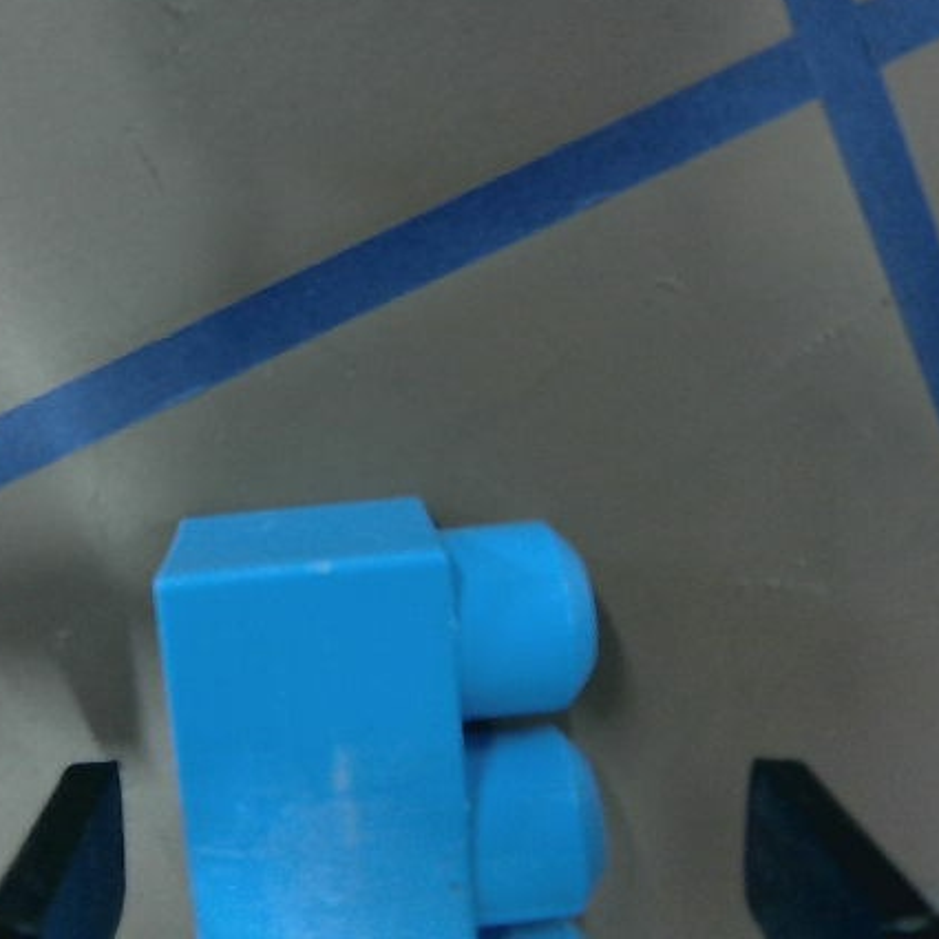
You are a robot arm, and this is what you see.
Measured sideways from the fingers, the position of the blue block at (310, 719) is 19 mm left.
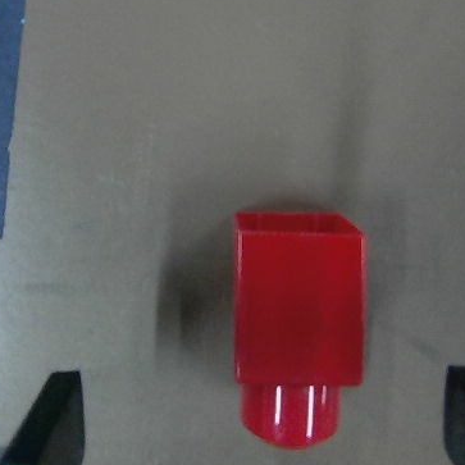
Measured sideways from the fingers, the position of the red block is 8 mm right.
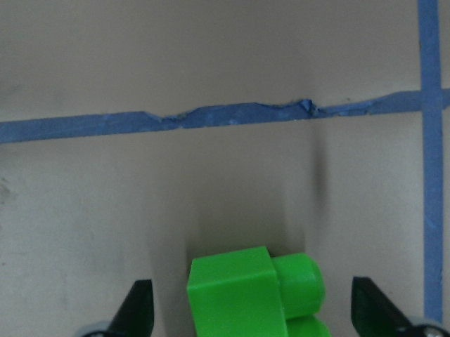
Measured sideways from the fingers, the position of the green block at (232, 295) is 9 mm left.
